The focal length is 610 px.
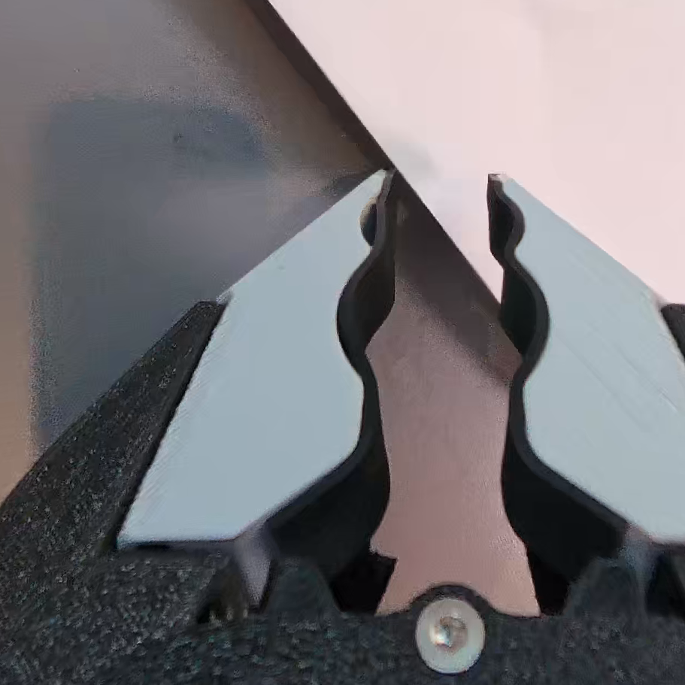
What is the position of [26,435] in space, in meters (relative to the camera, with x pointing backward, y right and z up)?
(-0.138, -0.060, -0.016)

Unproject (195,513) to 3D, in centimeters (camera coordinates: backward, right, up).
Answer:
(-7.3, -1.4, -1.7)

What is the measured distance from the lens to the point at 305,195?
156 millimetres

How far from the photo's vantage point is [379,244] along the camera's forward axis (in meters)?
0.12

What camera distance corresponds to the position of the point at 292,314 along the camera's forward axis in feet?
0.32

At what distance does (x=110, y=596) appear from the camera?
6.8 centimetres

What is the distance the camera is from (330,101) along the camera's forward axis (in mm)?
157

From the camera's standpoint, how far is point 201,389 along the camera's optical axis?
0.09m

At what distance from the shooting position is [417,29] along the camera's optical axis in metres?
0.17

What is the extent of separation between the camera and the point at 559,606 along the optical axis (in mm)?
182

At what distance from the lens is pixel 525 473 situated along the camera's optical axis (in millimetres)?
72

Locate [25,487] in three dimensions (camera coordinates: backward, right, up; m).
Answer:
(-0.080, -0.034, -0.015)
